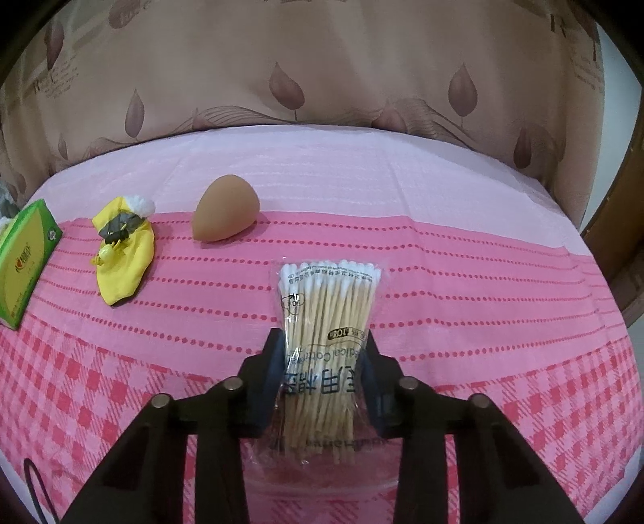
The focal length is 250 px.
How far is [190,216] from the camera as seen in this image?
0.590ft

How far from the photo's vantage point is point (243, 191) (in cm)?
15.8

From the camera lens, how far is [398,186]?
0.709 feet

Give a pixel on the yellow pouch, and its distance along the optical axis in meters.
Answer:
[124,258], 0.131 meters

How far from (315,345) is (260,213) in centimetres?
11.7

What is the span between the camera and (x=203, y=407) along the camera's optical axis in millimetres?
63

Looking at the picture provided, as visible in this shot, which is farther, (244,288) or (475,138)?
(475,138)

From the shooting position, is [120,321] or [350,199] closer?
[120,321]

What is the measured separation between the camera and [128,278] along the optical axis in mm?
129

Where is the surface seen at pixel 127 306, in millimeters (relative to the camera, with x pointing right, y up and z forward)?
(-126, -20, 125)

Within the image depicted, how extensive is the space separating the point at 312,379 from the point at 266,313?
48 millimetres

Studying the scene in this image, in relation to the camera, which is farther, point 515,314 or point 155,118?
point 155,118

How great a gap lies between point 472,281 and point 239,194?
17.1 centimetres

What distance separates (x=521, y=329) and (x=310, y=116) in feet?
1.139

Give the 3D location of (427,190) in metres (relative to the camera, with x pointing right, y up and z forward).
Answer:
(0.104, 0.082, 0.216)

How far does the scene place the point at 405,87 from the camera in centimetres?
25.0

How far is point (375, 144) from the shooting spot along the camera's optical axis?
27.4 centimetres

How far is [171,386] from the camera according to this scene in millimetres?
98
